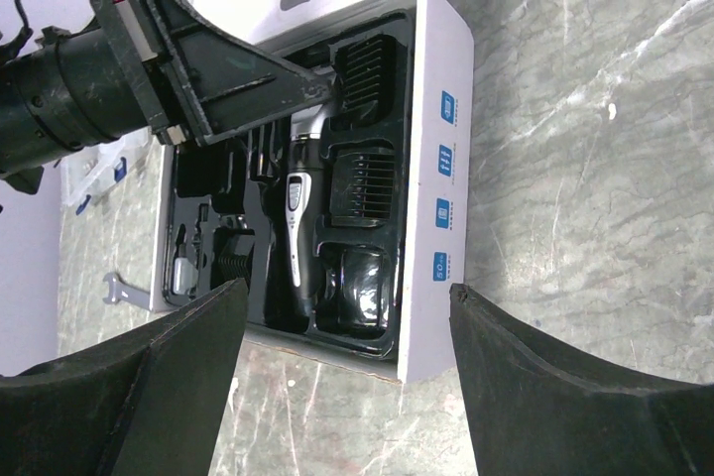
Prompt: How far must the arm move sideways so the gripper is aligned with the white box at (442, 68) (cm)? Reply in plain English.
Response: The sideways correction needed to align the end effector with the white box at (442, 68) is 4.9 centimeters right.

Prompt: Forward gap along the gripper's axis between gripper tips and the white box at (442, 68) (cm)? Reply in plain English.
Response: Measured along the approach axis, the fingertips are short of the white box at (442, 68) by 13.7 centimeters.

